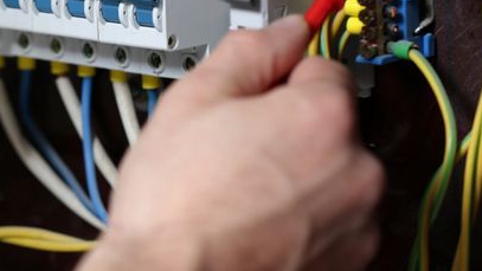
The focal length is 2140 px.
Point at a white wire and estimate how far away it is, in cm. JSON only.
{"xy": [33, 155], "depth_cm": 82.7}
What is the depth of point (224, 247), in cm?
60.6
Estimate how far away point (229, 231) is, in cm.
60.7
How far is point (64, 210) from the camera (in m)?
0.836
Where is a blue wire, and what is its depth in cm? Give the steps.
Location: (45, 142)
Edge pixels: (20, 72), (102, 220)
Apparent size = √((102 - 20)² + (220 - 72)²) = 169 px
Physical size ≈ 6.5 cm
Distance from the camera = focal length · physical size / apparent size = 2140 · 6.5 / 169 = 82.3 cm
